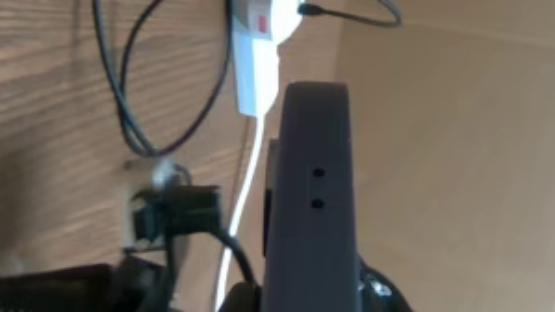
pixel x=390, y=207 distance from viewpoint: 1058 millimeters
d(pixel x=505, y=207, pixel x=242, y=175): 507 millimeters
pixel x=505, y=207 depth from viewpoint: 993 millimeters
